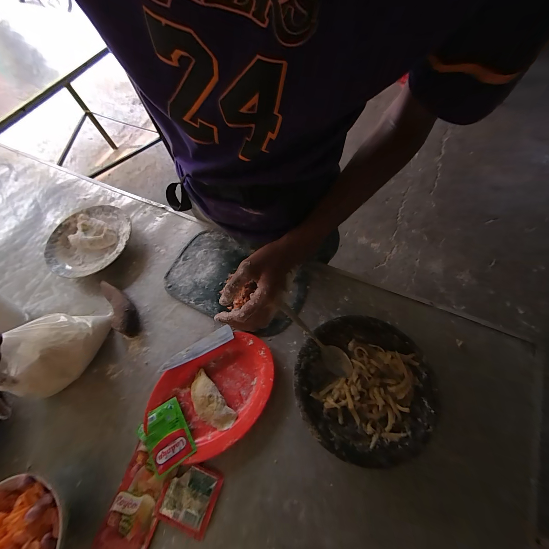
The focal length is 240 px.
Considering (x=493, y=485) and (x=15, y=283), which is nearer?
(x=493, y=485)

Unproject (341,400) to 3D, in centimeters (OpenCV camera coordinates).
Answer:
(10.1, 19.0, 36.1)

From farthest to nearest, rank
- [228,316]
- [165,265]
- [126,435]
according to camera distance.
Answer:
[165,265] → [126,435] → [228,316]

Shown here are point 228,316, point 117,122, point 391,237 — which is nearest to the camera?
point 228,316

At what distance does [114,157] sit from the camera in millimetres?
1879

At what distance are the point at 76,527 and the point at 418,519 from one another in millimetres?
496

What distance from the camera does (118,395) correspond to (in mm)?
436

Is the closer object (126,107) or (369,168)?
(369,168)

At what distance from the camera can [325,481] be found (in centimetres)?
35.0

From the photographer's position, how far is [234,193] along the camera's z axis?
319 mm

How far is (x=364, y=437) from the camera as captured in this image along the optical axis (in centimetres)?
34.1

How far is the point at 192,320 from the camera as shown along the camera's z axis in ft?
1.601

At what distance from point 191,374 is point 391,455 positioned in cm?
33.3

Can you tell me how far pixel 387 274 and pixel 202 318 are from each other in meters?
1.086

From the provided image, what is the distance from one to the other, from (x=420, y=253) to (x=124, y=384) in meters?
1.394

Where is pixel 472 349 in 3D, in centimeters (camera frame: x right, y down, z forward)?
(33.8, 12.8, 40.9)

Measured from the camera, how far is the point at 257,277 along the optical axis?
1.030ft

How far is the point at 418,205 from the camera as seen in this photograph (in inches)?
56.58

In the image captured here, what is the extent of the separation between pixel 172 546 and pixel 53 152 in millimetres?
2821

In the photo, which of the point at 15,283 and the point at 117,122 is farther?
the point at 117,122

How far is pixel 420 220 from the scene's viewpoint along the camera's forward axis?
1.391m

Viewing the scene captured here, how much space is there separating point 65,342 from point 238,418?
319 millimetres

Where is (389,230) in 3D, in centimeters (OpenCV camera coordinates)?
(67.3, -25.7, 140.5)
